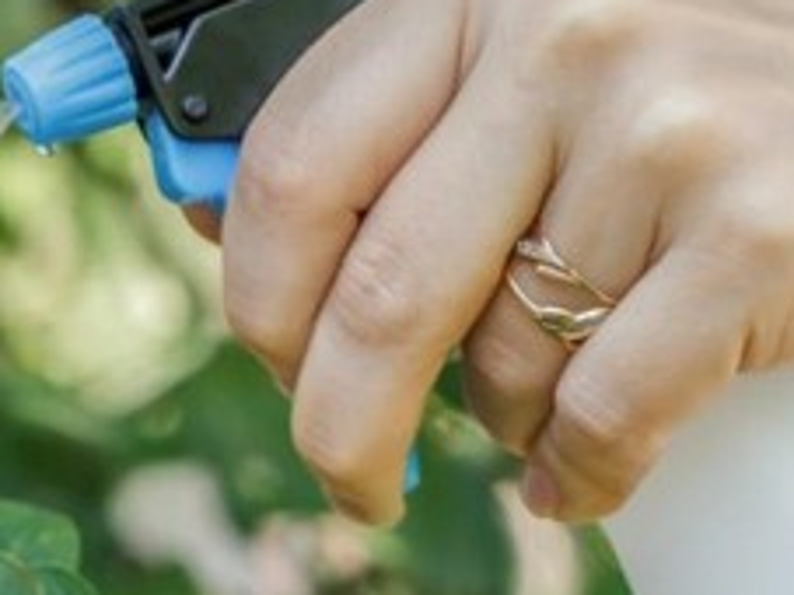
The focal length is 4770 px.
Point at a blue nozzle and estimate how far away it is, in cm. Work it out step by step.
Position in the image: (71, 82)
Opposite edges: (15, 110), (124, 57)
Span in pixels = √((124 - 15)² + (110 - 57)²) = 121 px
Actual span ≈ 1.9 cm
Distance from the camera = focal length · actual span / span in pixels = 4770 · 1.9 / 121 = 74.9 cm
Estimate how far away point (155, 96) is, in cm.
77.2
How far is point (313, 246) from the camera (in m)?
0.76
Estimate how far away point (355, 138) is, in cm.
75.4
